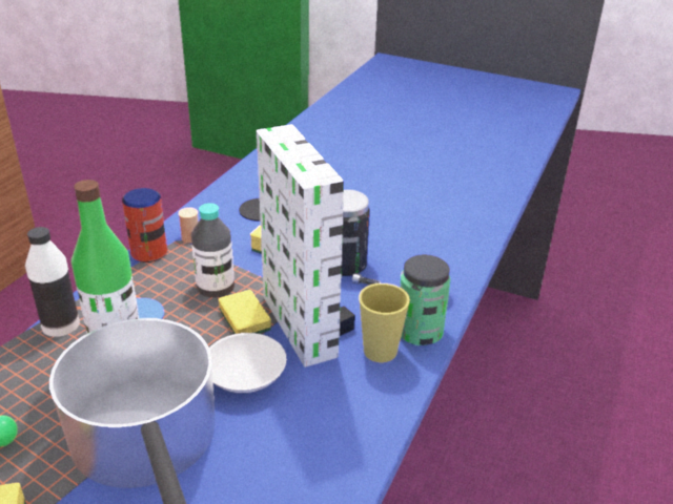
Operator: The bottle at pixel (x=101, y=265) and the pot at pixel (x=136, y=391): distance, in centimeters? Roughly is fine. Return JSON.
Robot: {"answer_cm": 20}
Operator: The spot at pixel (x=115, y=320) and the spot at pixel (x=200, y=376): distance, in centimeters? Roughly is fine. Return JSON.
Robot: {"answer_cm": 14}
Operator: The spot at pixel (x=504, y=49) and the spot at pixel (x=445, y=308): distance, in centimeters? Roughly is fine. Return JSON.
Robot: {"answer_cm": 125}
Operator: The spot at pixel (x=203, y=216) and the spot at pixel (x=106, y=295): distance, in centimeters? Roughly is fine. Return JSON.
Robot: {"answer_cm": 23}
Operator: What's the distance to the pot at pixel (x=136, y=391) from the camera position, in centimeters? Roughly is fine. Return JSON.
Robot: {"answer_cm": 108}
